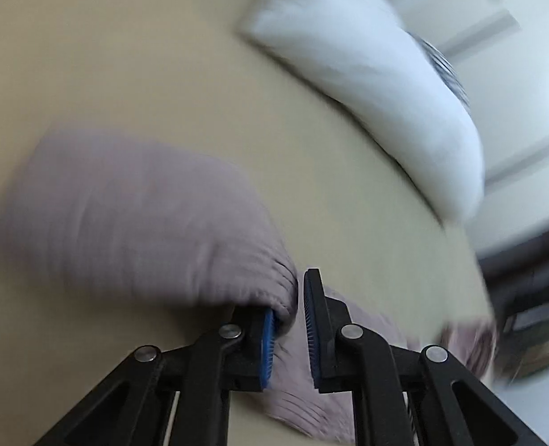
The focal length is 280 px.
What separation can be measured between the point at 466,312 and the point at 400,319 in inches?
23.18

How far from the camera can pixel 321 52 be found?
359 mm

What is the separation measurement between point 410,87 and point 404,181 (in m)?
0.280

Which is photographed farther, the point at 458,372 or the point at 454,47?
the point at 454,47

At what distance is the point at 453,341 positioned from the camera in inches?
18.89

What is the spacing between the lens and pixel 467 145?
518 mm

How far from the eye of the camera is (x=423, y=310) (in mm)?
469

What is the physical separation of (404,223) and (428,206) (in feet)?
0.929

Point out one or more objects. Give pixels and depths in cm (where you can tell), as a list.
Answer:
- white pillow (366, 69): 38.2 cm
- beige bed sheet (121, 33)
- ribbed sleeve cuff (143, 225)

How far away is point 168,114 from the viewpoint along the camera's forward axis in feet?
0.728

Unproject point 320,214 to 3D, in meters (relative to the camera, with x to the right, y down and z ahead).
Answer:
(0.056, -0.010, 0.335)

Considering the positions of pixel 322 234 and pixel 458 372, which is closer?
pixel 458 372

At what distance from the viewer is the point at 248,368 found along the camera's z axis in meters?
0.072

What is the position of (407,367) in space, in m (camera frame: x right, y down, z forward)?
(0.039, 0.044, 0.068)

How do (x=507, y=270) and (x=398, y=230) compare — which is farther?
(x=507, y=270)

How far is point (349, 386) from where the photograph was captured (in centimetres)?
6.9

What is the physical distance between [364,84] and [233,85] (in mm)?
230

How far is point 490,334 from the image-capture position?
0.485 m
